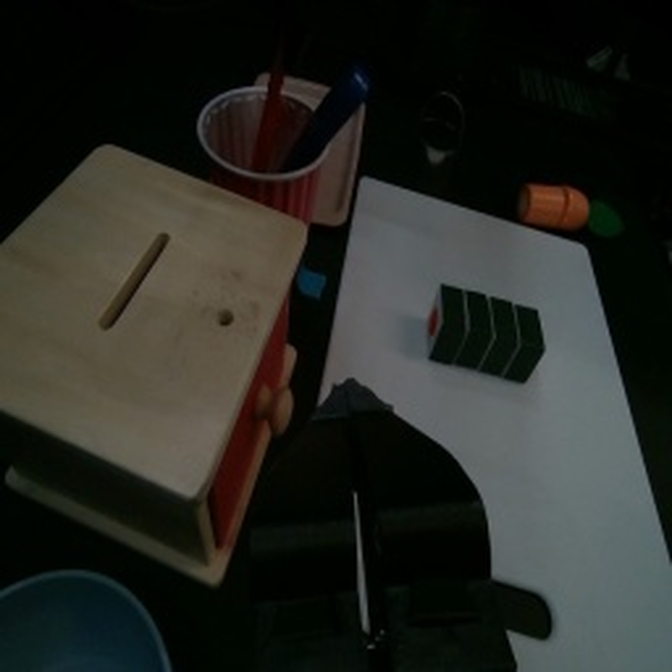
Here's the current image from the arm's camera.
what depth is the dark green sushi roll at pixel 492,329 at 33.8 centimetres
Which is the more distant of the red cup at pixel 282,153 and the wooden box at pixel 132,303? the red cup
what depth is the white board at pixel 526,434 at 34.3 centimetres
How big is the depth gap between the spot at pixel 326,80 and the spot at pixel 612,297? 15.0 centimetres
